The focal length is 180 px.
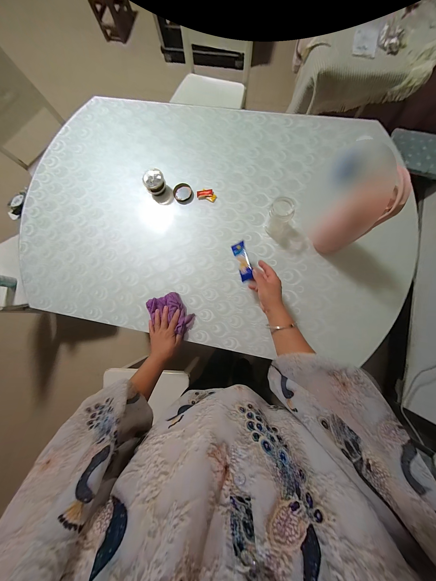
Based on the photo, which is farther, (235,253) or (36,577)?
(235,253)

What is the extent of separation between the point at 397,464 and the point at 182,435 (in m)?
0.290

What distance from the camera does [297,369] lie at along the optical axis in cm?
34.8

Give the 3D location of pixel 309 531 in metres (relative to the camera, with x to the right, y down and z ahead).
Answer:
(0.076, 0.200, 0.153)

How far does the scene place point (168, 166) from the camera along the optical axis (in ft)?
2.217

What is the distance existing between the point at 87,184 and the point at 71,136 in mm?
220

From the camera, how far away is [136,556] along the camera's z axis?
144mm

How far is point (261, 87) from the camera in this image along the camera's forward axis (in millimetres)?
1884

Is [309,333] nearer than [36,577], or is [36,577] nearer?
[36,577]

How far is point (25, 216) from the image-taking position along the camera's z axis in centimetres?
68.2

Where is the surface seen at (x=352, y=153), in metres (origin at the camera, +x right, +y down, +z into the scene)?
(0.439, -0.446, 0.603)

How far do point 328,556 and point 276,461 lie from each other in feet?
0.220

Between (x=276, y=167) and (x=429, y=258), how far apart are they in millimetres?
1146

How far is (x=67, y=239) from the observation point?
66.8cm

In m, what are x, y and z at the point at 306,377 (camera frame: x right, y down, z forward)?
(0.161, 0.159, 0.337)

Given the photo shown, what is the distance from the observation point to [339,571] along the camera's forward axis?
0.448 ft

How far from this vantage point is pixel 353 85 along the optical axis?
3.263ft

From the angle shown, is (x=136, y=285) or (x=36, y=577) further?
(x=136, y=285)

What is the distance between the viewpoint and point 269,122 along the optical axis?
2.137 feet

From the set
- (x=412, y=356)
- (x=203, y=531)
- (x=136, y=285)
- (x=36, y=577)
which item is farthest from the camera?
(x=412, y=356)

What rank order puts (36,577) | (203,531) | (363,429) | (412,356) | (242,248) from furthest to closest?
(412,356), (242,248), (363,429), (203,531), (36,577)

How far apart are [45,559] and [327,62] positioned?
180.8 centimetres

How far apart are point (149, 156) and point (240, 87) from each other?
87.1 cm
